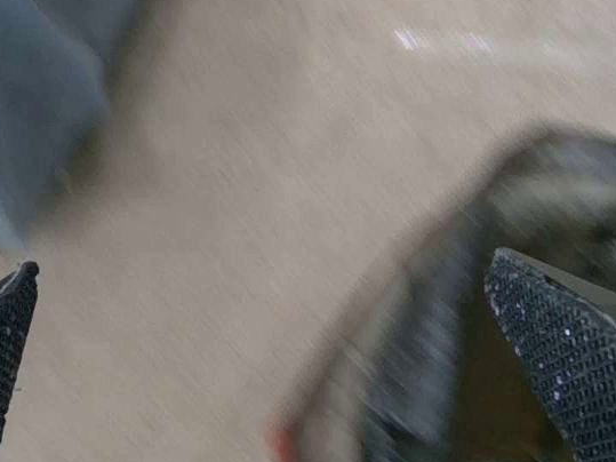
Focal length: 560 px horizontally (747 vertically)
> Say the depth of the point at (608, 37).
80.7 centimeters.
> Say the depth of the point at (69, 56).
52.5 centimeters.
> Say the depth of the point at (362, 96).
75.9 centimeters.
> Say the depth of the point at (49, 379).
54.9 centimeters.
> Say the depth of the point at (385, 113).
73.9 centimeters.
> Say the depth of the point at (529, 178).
29.5 centimeters.
